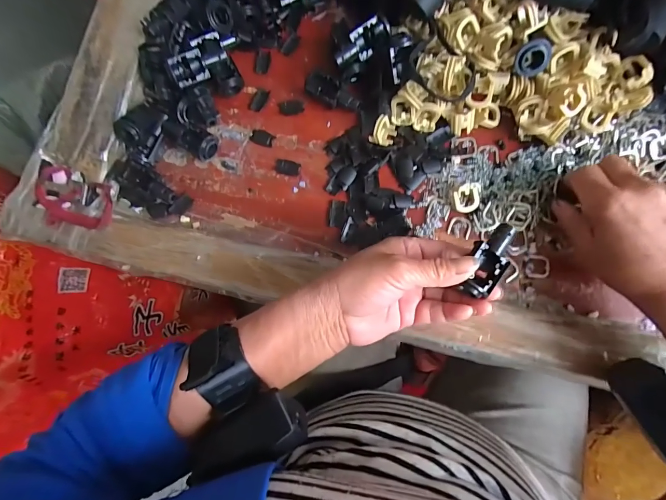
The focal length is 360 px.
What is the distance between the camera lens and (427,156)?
1.083 feet

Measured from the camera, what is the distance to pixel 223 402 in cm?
22.7

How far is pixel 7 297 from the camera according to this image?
1.684 feet

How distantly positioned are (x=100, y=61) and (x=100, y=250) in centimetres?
18.5

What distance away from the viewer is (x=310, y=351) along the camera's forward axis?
239 millimetres

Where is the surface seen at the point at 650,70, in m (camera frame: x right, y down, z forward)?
(0.253, -0.143, 0.288)

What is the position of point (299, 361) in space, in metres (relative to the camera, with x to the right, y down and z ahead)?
(-0.023, 0.074, 0.240)

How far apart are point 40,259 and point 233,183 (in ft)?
1.374

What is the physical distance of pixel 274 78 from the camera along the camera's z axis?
0.362 m

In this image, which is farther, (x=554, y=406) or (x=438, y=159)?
(x=554, y=406)

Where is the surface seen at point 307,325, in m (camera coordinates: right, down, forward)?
(-0.017, 0.049, 0.234)

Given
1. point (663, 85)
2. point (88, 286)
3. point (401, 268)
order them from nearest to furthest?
point (401, 268)
point (663, 85)
point (88, 286)

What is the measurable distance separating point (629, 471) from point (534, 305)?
0.253 meters

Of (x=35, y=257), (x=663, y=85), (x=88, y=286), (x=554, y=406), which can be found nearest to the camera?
(x=663, y=85)

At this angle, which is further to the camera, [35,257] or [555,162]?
[35,257]

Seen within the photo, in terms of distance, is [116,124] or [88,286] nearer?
[116,124]

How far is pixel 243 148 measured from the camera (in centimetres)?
35.0

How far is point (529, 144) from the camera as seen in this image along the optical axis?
320mm

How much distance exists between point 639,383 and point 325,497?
224 millimetres

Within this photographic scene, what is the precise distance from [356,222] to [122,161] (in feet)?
0.760

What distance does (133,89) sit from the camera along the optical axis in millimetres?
347

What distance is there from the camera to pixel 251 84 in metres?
0.362

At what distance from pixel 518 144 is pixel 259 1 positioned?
0.285m
